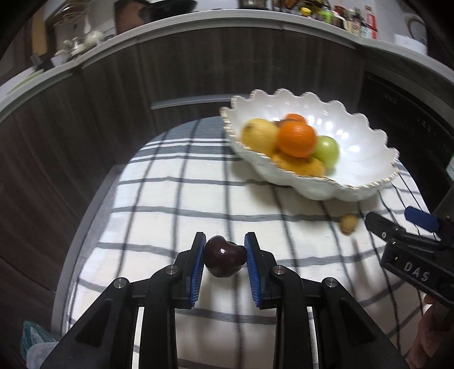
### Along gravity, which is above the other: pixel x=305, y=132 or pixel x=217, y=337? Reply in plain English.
Pixel x=305, y=132 is higher.

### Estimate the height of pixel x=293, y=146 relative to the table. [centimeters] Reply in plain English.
Its height is 6.8cm.

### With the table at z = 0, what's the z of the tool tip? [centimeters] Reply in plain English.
The drop is 4.1cm.

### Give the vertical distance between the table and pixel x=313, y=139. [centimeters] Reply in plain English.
Its height is 7.6cm.

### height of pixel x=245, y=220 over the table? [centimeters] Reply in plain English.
Its height is 0.0cm.

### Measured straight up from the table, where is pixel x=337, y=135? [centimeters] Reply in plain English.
It's 2.2cm up.

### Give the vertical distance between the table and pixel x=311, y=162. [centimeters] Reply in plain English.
It's 4.8cm up.

